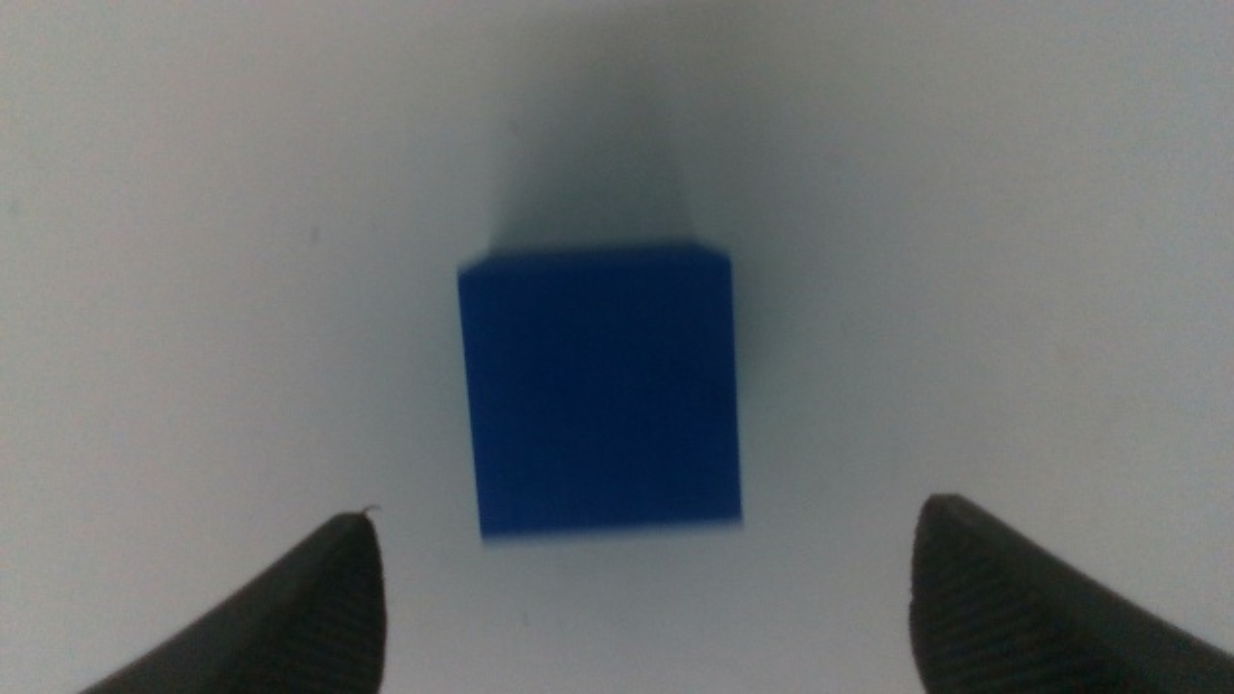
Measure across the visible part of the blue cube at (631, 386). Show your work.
Real span ~ 5.2 cm
Endpoints: (467, 396), (736, 380)
Span in the image = sqrt((736 - 467)**2 + (396 - 380)**2) = 269 px
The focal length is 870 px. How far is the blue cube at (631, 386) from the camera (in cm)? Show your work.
Distance = focal length * real span / span in the image = 870 * 5.2 / 269 = 16.8 cm
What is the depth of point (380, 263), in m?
0.21
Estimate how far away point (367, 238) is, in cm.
20.6
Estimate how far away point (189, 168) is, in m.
0.20
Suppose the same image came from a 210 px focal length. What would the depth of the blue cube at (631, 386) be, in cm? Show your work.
Distance = focal length * real span / span in the image = 210 * 5.2 / 269 = 4.1 cm
